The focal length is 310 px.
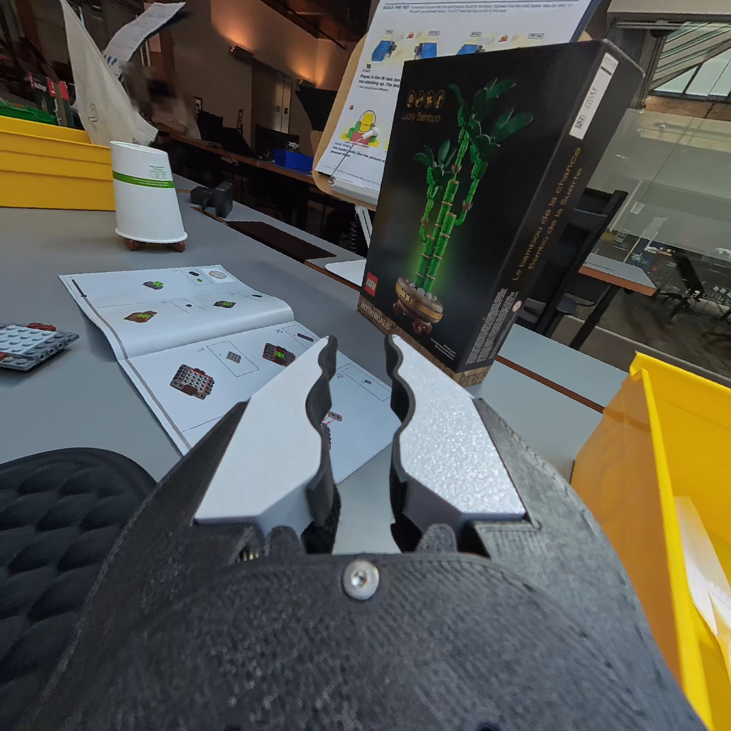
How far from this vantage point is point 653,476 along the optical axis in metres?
0.122

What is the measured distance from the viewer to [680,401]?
0.220 metres

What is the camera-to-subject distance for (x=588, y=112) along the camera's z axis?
0.196m

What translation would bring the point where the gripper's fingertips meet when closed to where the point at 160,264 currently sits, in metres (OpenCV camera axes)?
(-0.281, -0.126, 0.270)

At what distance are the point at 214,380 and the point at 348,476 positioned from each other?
0.458ft

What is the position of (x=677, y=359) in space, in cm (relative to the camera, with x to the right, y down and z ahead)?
(310.0, -5.9, 305.1)

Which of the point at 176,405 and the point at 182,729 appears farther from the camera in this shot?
the point at 176,405

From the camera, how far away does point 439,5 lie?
396 millimetres

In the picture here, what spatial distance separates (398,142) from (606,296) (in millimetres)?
1683

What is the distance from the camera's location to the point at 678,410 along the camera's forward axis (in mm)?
222

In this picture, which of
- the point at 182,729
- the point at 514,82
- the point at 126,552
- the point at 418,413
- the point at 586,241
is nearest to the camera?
the point at 182,729

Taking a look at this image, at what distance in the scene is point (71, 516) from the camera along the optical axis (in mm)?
138

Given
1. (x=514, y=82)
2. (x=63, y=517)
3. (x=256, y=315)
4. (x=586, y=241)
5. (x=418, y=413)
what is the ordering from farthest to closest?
(x=586, y=241), (x=256, y=315), (x=514, y=82), (x=63, y=517), (x=418, y=413)

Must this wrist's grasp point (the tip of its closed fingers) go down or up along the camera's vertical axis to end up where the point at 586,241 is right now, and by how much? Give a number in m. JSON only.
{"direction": "up", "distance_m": 0.382}

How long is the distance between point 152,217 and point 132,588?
51.5cm

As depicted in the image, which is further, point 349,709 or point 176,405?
point 176,405

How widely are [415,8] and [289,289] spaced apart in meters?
0.409

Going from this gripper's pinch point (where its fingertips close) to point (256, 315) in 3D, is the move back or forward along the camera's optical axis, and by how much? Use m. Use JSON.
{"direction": "forward", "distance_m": 0.185}

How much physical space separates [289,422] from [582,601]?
7.1cm

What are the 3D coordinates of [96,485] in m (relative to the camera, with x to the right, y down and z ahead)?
(-0.133, 0.059, 0.151)

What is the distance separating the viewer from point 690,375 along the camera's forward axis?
21.4cm

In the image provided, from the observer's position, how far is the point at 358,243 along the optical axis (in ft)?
6.594

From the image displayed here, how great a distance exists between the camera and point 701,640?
0.528 feet

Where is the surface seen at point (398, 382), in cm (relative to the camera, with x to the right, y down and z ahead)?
(1.1, 0.6, 10.5)

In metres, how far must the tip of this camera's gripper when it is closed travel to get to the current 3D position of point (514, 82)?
0.222

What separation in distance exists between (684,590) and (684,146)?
13.953 ft

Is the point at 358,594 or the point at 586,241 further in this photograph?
the point at 586,241
